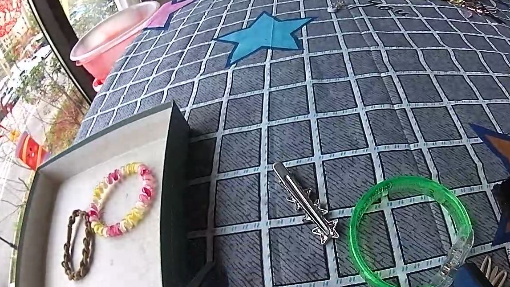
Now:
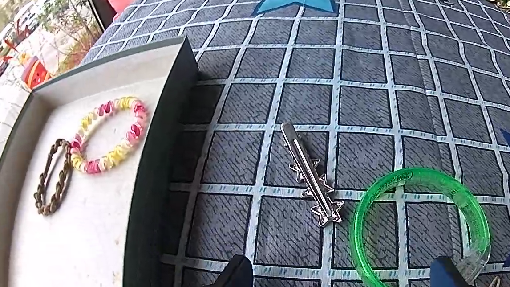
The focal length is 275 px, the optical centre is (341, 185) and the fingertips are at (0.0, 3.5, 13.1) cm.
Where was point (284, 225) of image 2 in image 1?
[292, 249]
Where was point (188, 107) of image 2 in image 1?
[189, 163]
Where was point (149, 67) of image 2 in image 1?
[146, 132]
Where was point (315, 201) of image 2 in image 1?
[314, 224]
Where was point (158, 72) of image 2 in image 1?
[154, 136]
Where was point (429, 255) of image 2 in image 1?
[421, 250]
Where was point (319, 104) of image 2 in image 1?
[302, 139]
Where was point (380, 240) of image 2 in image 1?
[375, 246]
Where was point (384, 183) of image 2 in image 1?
[369, 196]
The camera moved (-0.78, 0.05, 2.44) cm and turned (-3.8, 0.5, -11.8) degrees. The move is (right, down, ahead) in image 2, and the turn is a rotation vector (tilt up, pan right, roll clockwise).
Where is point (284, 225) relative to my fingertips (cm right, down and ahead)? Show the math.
Match in image 1: (292, 249)
Lens distortion: small
Without the rotation = (292, 249) rotated by (3.8, -0.5, 11.8) degrees = (280, 219)
Shift in y = 219 - 225 = -6 px, too small to triangulate
Depth by eye: about 13.9 cm
Right of the camera = (x - centre x) * depth / focal length = (284 - 341) * 13.9 / 275 = -2.9 cm
Down from the camera = (y - centre y) * depth / focal length = (225 - 185) * 13.9 / 275 = 2.0 cm
Offset = (right, down, depth) - fingertips = (-2.9, 2.0, 13.9) - (0.0, 3.5, 13.1) = (-2.9, -1.5, 0.8) cm
Is that point where the fingertips would close? maybe
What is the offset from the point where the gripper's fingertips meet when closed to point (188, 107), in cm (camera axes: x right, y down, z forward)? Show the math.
Match in image 1: (189, 163)
Lens distortion: too large to triangulate
Depth by eye: about 16.7 cm
Right of the camera: about -10.8 cm
Down from the camera: about -5.5 cm
Offset = (right, down, depth) - fingertips = (-10.8, -5.5, 16.7) - (0.0, 3.5, 13.1) = (-10.8, -9.0, 3.6) cm
Is that point where the fingertips would close? no
